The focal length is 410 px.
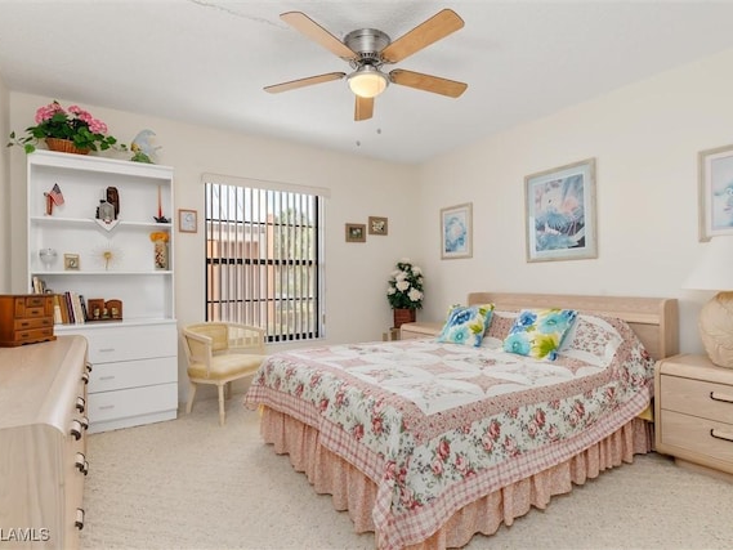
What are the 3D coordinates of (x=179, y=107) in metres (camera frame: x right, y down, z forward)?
(-1.58, -1.42, 3.52)

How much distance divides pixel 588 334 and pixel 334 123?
2.77 metres

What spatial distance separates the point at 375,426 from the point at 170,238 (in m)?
2.74

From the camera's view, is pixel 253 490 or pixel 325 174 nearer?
pixel 253 490

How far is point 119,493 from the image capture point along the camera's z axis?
2265 millimetres

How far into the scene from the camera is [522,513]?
196 centimetres

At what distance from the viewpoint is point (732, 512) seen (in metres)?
2.01

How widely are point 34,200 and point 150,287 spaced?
1082 mm

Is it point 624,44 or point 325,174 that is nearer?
point 624,44

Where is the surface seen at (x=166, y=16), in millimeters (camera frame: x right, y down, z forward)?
(-1094, -1419, 2278)

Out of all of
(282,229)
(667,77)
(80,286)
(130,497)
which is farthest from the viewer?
(282,229)

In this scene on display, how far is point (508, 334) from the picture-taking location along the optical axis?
3.13 metres

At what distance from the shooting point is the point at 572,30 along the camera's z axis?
2.40 m

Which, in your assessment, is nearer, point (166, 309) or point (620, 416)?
point (620, 416)

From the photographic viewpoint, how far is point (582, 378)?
92.1 inches

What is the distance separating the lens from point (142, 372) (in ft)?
10.9

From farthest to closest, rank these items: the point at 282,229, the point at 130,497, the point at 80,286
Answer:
the point at 282,229, the point at 80,286, the point at 130,497

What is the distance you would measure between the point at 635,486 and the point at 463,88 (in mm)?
2470

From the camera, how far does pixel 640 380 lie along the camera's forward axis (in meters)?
2.64

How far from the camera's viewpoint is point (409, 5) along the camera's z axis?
215cm

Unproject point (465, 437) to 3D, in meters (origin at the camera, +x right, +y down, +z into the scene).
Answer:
(0.43, 0.70, 1.78)

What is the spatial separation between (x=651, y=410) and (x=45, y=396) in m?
3.14

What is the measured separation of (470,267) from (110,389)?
11.5 feet
